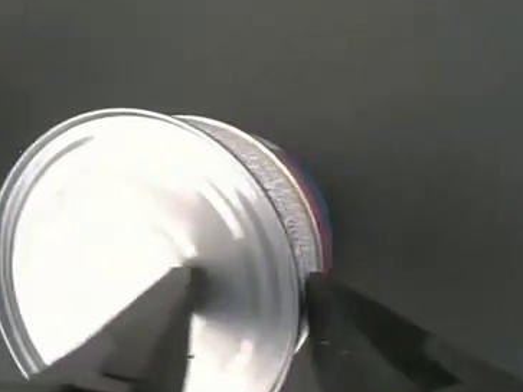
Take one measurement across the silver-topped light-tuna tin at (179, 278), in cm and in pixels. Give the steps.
Actual span: about 8.2 cm
Edge pixels: (2, 189), (299, 338)
Span in pixels = sqrt((299 - 2)^2 + (338 - 189)^2) = 332 px
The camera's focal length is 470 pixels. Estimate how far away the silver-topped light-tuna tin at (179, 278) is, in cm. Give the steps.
Depth = focal length * actual span / span in pixels = 470 * 8.2 / 332 = 11.6 cm
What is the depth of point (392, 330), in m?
0.075
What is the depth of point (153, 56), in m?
0.190
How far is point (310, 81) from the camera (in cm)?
16.8
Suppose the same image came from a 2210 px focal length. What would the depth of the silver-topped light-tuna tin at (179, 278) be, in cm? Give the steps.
Depth = focal length * actual span / span in pixels = 2210 * 8.2 / 332 = 54.6 cm
